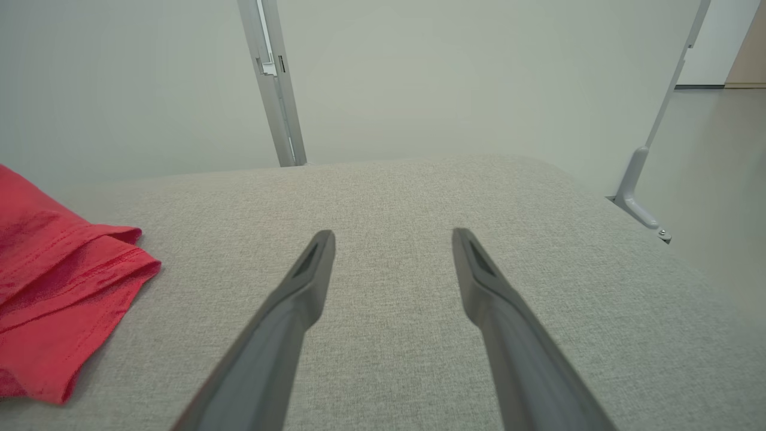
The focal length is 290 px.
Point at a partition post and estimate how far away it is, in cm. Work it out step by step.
Location: (272, 84)
Edges: (258, 84), (290, 78)
Size in pixels = √((290 - 258)² + (84 - 78)²) = 33 px
Actual size ≈ 7.6 cm
Depth = focal length × actual size / size in pixels = 290 × 7.6 / 33 = 66.8 cm
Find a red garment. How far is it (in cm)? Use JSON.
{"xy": [54, 281], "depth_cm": 23.1}
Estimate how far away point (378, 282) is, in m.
0.24
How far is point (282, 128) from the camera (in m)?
0.74
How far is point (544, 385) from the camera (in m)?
0.06
